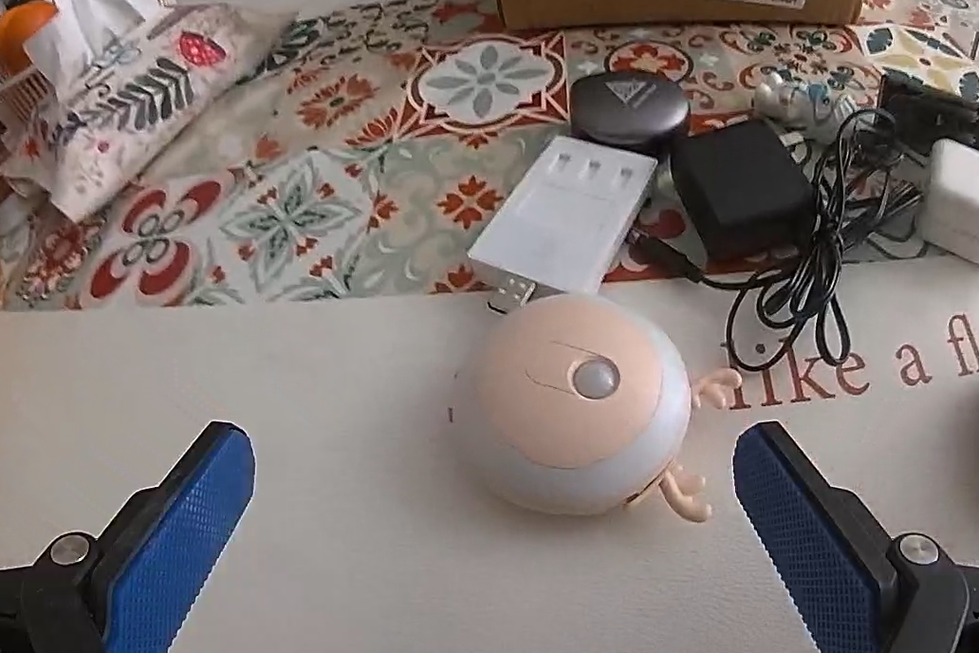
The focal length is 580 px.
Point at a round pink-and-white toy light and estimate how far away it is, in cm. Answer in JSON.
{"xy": [577, 424], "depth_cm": 15.2}
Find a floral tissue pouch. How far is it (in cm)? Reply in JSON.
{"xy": [140, 92], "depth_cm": 32.2}
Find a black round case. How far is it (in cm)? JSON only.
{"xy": [629, 106], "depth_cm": 24.2}
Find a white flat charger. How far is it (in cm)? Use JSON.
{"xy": [567, 215], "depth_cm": 22.2}
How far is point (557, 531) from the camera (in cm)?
16.4
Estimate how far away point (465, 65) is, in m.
0.338
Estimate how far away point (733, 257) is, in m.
0.213
